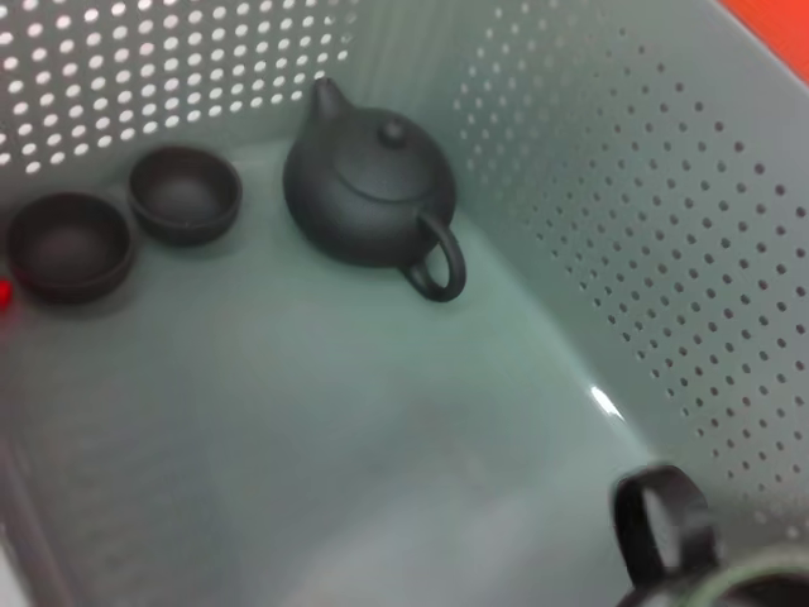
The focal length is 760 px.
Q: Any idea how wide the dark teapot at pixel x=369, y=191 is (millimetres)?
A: From the image, the width of the dark teapot at pixel x=369, y=191 is estimated at 79 millimetres.
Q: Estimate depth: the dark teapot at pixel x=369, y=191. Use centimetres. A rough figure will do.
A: The dark teapot at pixel x=369, y=191 has a depth from the camera of 33 centimetres.
